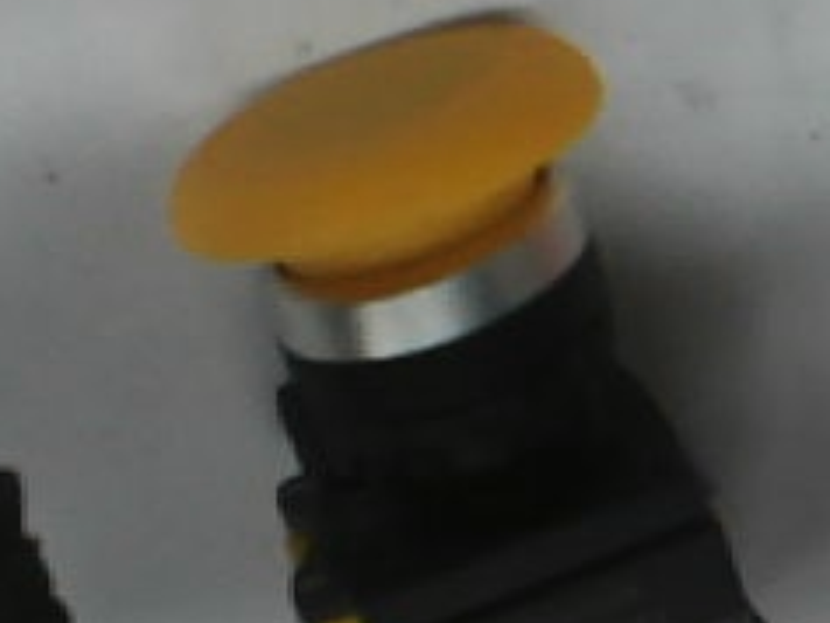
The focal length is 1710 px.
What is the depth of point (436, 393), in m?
0.15
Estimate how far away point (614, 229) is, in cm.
17.1
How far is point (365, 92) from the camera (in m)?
0.15
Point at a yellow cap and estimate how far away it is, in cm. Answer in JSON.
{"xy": [407, 148], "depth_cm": 14.3}
